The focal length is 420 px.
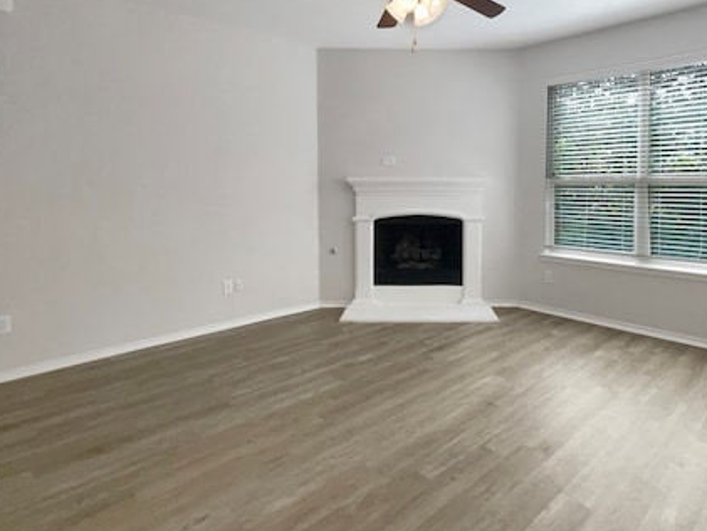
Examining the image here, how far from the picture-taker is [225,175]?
409 centimetres

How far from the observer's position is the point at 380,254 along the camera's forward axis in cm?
468

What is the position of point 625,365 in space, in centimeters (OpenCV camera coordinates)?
(199, 72, 291)

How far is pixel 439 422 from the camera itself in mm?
2391

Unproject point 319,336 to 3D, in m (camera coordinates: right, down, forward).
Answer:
(-0.24, 0.59, 3.89)

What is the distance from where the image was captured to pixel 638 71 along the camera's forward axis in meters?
3.24

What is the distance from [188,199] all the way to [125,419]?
1880mm

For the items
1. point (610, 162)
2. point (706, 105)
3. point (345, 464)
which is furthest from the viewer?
point (610, 162)

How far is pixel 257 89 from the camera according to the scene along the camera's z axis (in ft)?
13.5

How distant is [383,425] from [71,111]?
10.3 feet

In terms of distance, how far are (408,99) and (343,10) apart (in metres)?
1.24

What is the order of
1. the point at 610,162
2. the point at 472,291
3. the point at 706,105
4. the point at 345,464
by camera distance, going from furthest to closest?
the point at 472,291, the point at 610,162, the point at 706,105, the point at 345,464

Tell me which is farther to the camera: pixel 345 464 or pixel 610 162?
pixel 610 162

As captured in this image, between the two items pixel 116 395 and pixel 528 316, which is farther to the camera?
pixel 528 316

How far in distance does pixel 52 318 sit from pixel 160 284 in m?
0.70

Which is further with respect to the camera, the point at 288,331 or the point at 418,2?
the point at 288,331

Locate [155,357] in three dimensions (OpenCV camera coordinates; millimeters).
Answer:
(-1457, 661, 3652)

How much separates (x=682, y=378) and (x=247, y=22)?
4.48 metres

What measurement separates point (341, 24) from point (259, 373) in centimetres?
297

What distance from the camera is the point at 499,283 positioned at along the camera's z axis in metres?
4.50

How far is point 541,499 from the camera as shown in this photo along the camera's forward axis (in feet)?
5.80

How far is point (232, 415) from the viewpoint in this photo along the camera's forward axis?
2.66 m

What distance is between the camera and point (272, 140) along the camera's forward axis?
4300 mm
